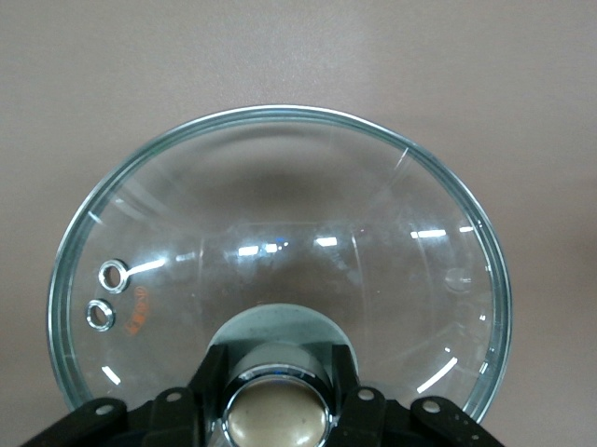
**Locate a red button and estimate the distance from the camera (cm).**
There isn't a red button in this view.

**distance from camera to the spot at pixel [451, 304]?**
The depth is 23.7 centimeters.

**Find the lid. Give the pixel, then the depth in cm.**
[281, 242], 23.1 centimeters

**Range to the spot at pixel [345, 252]?**
Around 23.5 centimeters.

